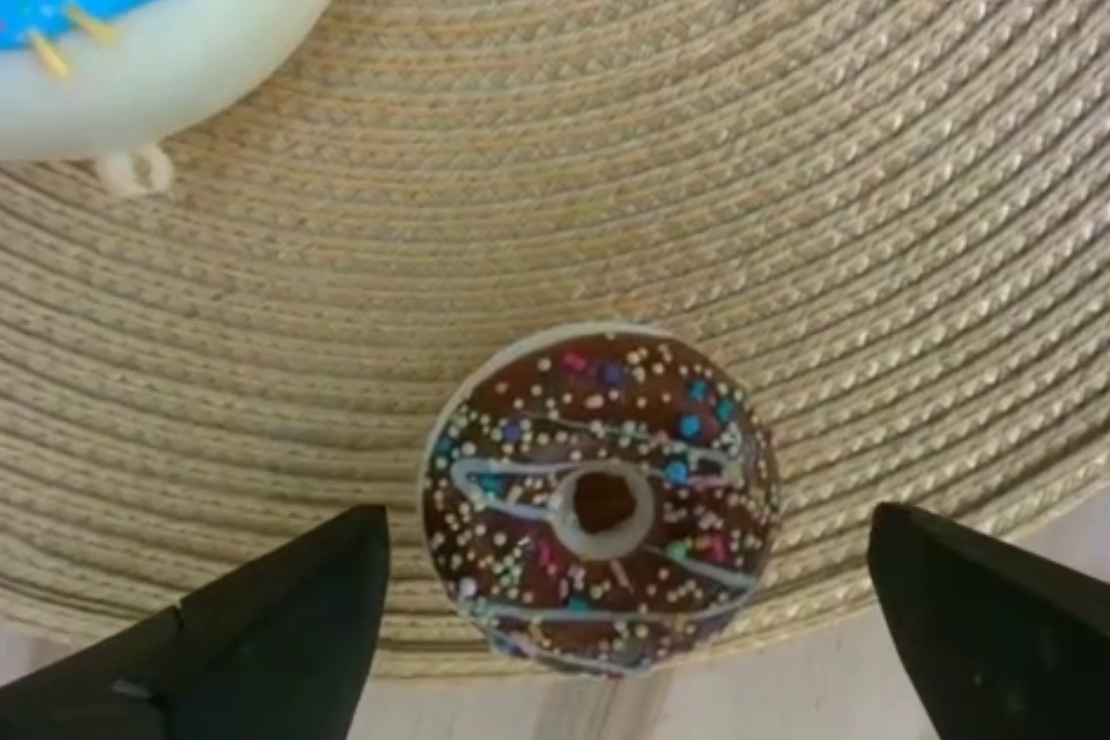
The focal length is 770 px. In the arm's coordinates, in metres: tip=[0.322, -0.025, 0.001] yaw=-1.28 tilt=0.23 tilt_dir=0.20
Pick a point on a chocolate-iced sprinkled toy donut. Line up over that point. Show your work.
Chocolate-iced sprinkled toy donut: at (597, 465)
Where the gripper would land: (651, 546)
Offset right in the picture ≈ -0.008 m
Offset up in the picture ≈ 0.014 m
Picture right, in the arm's axes = (cos(yaw), sin(yaw)) = (cos(-1.28), sin(-1.28)) = (0.287, -0.958)
Picture up, in the arm's axes = (-sin(yaw), cos(yaw)) = (0.958, 0.287)
Move = offset right × picture right + offset up × picture up = -0.008 × (0.287, -0.958) + 0.014 × (0.958, 0.287) = (0.011, 0.012) m
New position = tip + move = (0.322, -0.025) + (0.011, 0.012) = (0.333, -0.013) m
Length of the move = √(0.011² + 0.012²) = 0.016 m
Lined up to begin with (within 0.02 m)? 0.016 < 0.02, so yes
